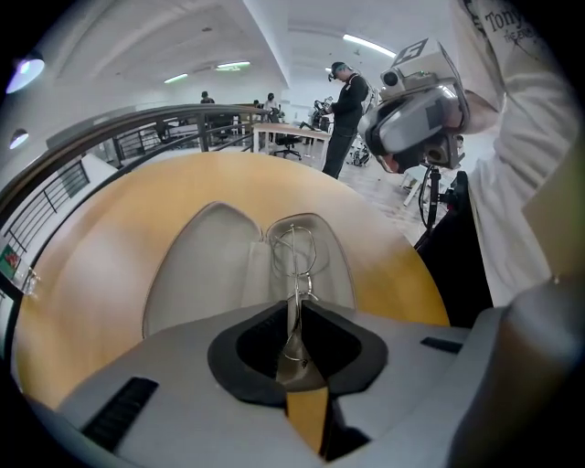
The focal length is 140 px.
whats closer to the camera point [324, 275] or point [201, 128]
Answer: point [324, 275]
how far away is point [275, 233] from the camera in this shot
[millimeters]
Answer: approx. 201 mm
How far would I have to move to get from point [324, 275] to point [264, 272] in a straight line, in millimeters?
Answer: approx. 72 mm
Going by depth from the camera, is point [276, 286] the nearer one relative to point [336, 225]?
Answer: yep
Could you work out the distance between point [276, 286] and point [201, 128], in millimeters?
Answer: approx. 1474 mm
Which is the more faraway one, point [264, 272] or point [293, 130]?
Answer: point [293, 130]
